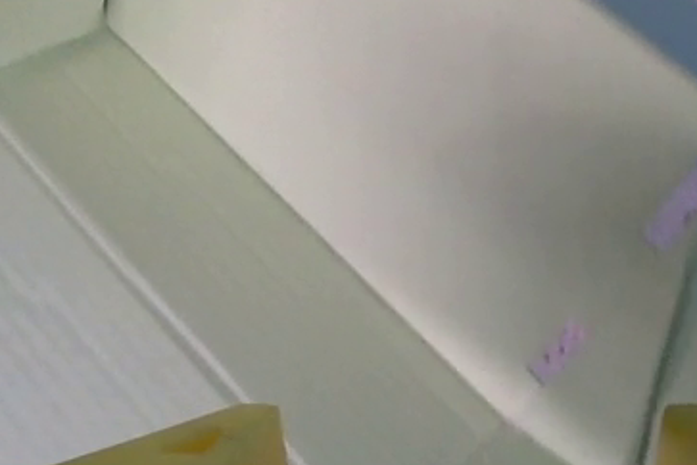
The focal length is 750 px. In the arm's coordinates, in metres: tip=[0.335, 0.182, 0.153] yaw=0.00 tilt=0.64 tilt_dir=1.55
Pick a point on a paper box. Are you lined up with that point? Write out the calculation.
Paper box: at (365, 125)
Spot straight below the gripper: (466, 382)
Offset right in the picture ≈ -0.020 m
Offset up in the picture ≈ 0.053 m
Picture right, in the arm's axes = (cos(yaw), sin(yaw)) = (cos(0.00), sin(0.00)) = (1.000, 0.000)
Picture up, in the arm's axes = (-sin(yaw), cos(yaw)) = (0.000, 1.000)
Move = offset right × picture right + offset up × picture up = -0.020 × (1.000, 0.000) + 0.053 × (0.000, 1.000) = (-0.020, 0.053) m
Goal = tip + move = (0.335, 0.182) + (-0.020, 0.053) = (0.315, 0.235) m
Length of the move = √((-0.020)² + 0.053²) = 0.057 m
Lined up (within 0.02 m)? 0.057 ≥ 0.02, so no
